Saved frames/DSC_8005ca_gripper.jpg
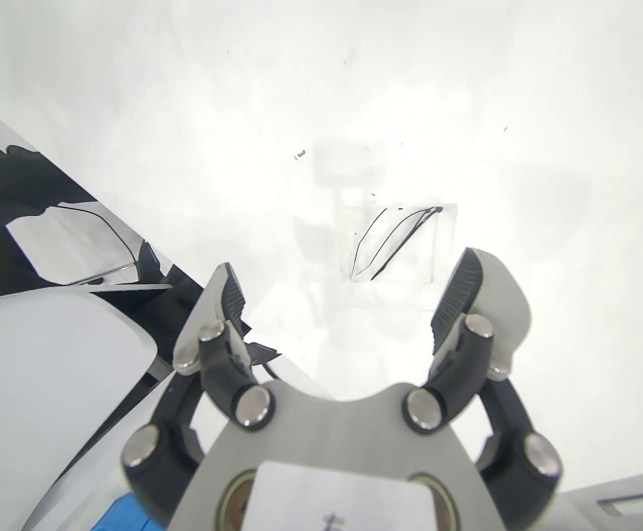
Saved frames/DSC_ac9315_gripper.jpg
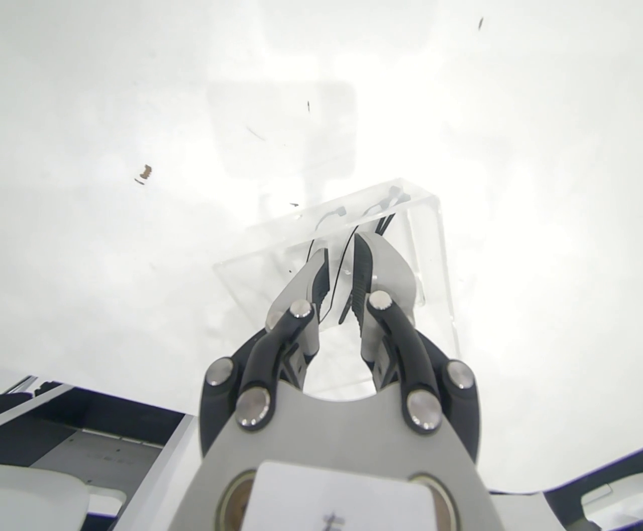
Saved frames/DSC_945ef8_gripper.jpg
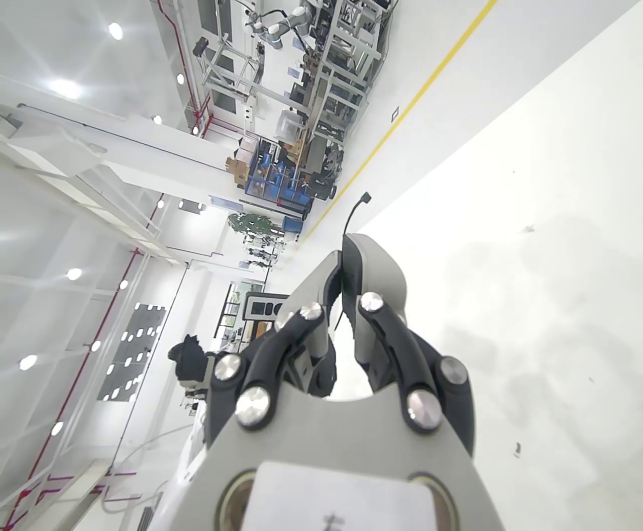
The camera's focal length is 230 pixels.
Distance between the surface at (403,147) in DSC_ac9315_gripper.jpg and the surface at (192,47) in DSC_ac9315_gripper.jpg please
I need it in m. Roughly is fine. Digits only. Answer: 0.10
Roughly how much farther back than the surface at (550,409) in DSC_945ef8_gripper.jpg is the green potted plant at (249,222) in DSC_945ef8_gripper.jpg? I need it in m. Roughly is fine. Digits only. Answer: 5.18
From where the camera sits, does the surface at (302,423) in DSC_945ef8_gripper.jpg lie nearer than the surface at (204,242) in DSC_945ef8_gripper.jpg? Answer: Yes.
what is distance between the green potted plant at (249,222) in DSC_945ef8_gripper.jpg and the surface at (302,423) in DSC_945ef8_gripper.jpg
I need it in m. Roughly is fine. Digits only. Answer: 5.78
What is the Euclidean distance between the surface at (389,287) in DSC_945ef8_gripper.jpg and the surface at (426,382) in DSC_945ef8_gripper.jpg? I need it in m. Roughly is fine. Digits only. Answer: 0.04
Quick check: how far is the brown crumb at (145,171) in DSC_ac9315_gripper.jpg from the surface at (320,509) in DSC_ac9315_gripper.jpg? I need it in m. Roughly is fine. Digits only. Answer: 0.15
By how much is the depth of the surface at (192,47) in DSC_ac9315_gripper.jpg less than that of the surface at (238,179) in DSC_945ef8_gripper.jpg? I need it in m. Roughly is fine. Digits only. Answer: 4.56
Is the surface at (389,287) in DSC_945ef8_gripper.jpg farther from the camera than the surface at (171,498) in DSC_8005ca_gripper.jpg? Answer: Yes.
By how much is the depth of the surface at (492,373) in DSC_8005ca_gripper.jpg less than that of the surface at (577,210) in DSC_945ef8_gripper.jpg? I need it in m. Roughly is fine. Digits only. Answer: 0.13
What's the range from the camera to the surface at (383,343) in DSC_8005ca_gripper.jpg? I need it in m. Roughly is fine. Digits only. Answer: 0.26
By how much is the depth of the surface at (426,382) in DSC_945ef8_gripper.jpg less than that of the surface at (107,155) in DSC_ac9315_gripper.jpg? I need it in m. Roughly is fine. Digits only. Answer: 0.05
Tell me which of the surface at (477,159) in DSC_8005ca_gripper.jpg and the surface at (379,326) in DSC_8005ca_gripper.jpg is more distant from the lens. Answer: surface at (379,326) in DSC_8005ca_gripper.jpg
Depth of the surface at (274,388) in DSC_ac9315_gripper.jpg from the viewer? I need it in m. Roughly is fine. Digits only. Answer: 0.06
